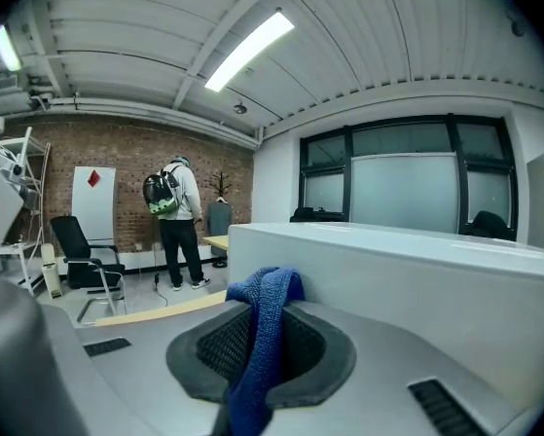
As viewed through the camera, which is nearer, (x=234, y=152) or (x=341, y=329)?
(x=341, y=329)

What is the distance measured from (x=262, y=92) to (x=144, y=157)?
7.235ft

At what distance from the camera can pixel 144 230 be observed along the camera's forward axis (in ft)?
6.522

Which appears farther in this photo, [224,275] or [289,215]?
[289,215]

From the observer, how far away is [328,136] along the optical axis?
2616 mm

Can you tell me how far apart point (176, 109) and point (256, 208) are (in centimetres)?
257.8

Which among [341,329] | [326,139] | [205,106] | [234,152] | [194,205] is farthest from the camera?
[234,152]

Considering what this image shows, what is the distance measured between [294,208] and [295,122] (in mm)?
1689

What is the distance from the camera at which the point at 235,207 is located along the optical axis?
3.273m

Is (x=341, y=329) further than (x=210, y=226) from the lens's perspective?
No

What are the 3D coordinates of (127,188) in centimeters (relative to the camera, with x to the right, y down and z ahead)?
(-228.9, -50.9, 175.5)

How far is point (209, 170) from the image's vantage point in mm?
2783

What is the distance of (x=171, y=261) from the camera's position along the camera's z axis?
1693mm

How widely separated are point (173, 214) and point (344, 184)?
8.435ft

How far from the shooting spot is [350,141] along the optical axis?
2.335m

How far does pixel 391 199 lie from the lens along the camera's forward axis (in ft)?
6.345

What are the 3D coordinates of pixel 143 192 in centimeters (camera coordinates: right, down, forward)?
(-142.9, -30.7, 131.8)

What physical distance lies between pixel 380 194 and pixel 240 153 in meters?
2.962

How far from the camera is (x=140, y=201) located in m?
1.923

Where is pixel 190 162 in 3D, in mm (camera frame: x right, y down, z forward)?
(-1527, -1075, 2485)

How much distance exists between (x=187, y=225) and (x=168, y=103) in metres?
2.321

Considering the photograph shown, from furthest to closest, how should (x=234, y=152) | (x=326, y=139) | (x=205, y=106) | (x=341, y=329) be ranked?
1. (x=234, y=152)
2. (x=326, y=139)
3. (x=205, y=106)
4. (x=341, y=329)

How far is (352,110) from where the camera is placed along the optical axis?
1920 millimetres
